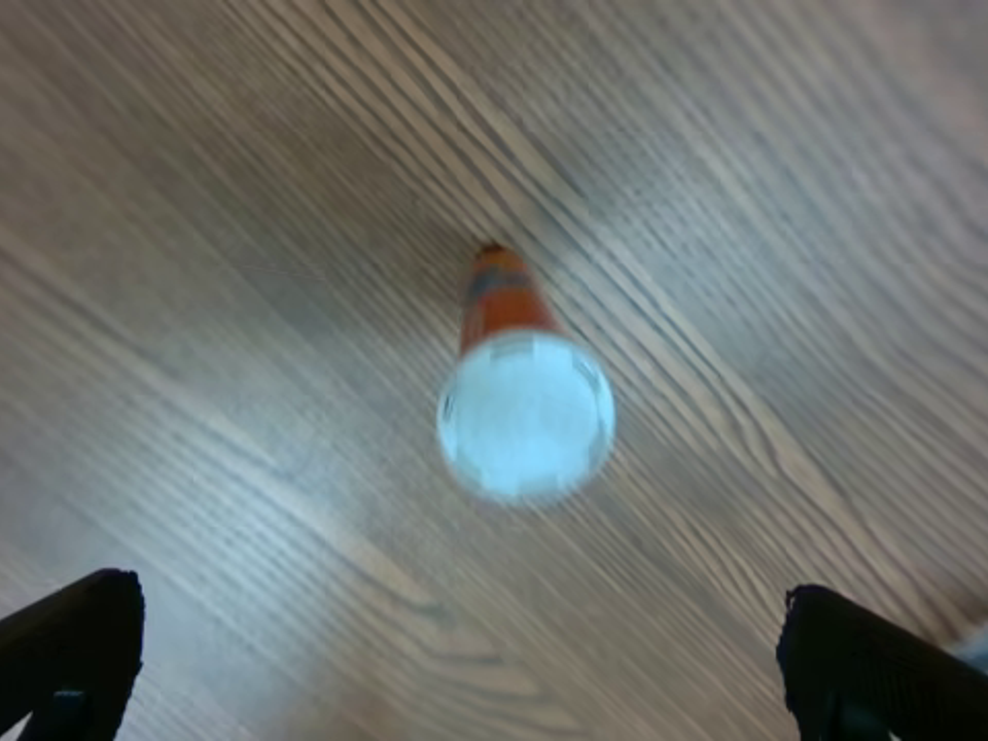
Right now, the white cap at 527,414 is 0.04 meters from the gripper tips.
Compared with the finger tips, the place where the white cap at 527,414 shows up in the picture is higher.
